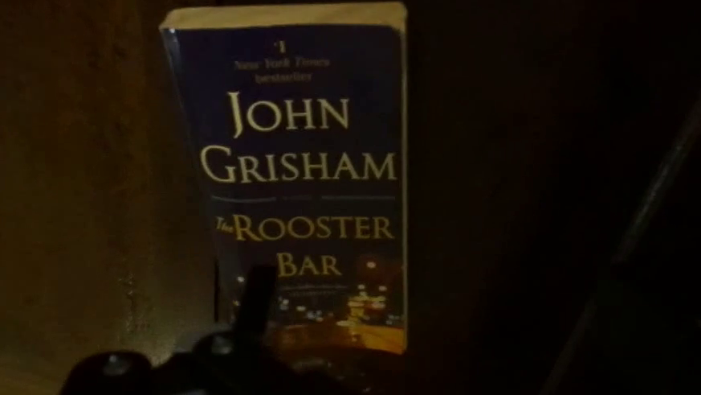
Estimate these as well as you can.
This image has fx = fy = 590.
Q: What's the camera depth reading for the point at [526, 88]?
A) 130cm B) 60cm C) 28cm
A: C) 28cm
Q: The point at [429, 180] — depth?
A) 16cm B) 122cm C) 62cm D) 31cm
A: D) 31cm
Q: Along the viewing direction, how far away is the point at [449, 288]?
A) 74cm B) 35cm
A: B) 35cm
Q: I'm trying to figure out if the point at [11, 261] or the point at [437, 9] is closer to the camera. Which?
A) the point at [11, 261] B) the point at [437, 9]
A: B) the point at [437, 9]
Q: Could you work out the distance between the point at [15, 169] and the point at [437, 9]?
A) 26cm B) 17cm
A: A) 26cm
Q: Say the depth of the point at [535, 69].
A) 46cm B) 10cm C) 16cm D) 27cm
A: D) 27cm
